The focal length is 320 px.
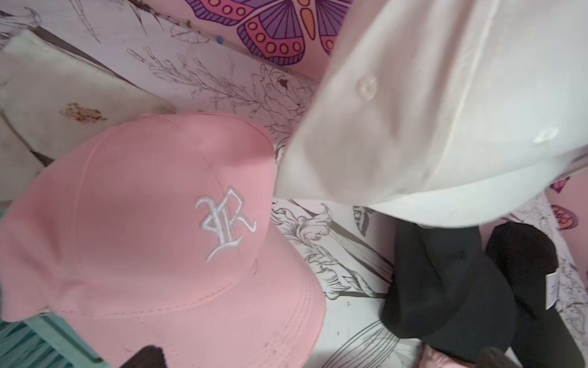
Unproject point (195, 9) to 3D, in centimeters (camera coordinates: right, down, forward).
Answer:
(-11.5, -19.5, 39.5)

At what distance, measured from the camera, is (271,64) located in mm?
452

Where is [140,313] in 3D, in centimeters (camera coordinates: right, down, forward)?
(-9.6, 7.7, 21.3)

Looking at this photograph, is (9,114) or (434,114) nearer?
(434,114)

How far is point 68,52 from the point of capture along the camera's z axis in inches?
12.04

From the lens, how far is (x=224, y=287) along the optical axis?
0.231 meters

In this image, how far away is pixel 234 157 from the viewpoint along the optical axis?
23.4 centimetres

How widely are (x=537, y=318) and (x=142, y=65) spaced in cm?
58.9

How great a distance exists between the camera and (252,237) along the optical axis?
0.780ft

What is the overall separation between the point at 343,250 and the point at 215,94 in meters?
0.217

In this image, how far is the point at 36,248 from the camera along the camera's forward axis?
0.189m

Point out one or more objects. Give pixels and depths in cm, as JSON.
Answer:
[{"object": "white logo", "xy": [223, 224], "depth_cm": 21.8}]

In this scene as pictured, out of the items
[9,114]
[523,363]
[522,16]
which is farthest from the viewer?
[523,363]

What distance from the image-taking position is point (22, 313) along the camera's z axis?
19.1 centimetres

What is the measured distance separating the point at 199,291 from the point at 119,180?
0.274ft

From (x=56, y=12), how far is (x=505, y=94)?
38.3cm

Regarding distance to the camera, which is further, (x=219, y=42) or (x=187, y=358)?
(x=219, y=42)

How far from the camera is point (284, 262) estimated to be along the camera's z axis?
0.274 metres
